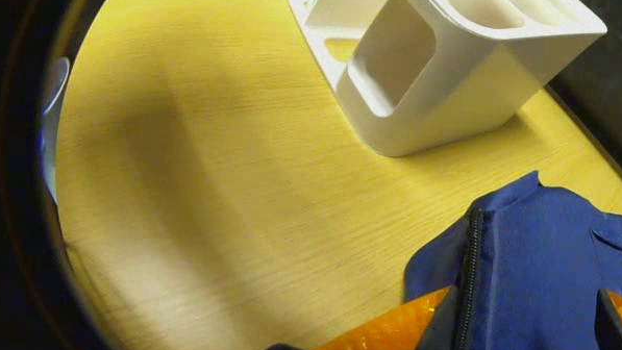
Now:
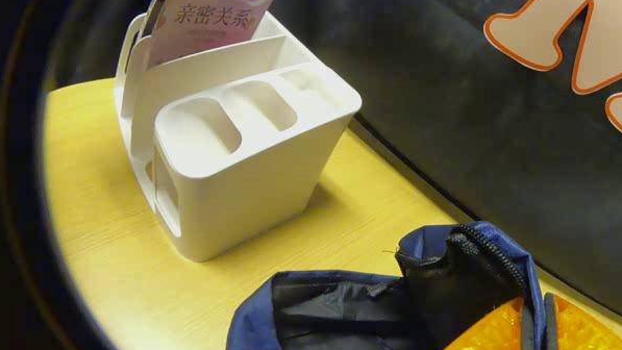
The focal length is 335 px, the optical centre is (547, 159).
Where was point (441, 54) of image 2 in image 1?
out of view
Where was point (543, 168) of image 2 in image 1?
out of view
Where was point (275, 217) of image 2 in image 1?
[478, 124]
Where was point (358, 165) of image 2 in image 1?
[541, 100]
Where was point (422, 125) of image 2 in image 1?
[617, 73]
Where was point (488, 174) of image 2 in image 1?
out of view
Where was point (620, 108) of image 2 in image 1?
out of view
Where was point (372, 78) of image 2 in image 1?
hidden
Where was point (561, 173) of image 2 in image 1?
out of view
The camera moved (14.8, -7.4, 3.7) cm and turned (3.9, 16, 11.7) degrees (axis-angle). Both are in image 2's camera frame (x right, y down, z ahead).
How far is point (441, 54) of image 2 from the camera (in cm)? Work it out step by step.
Match in image 1: out of view, so can't triangulate
Depth by eye ≈ 50.0 cm
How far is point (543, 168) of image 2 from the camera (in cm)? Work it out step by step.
Match in image 1: out of view, so can't triangulate
Depth by eye ≈ 55.6 cm
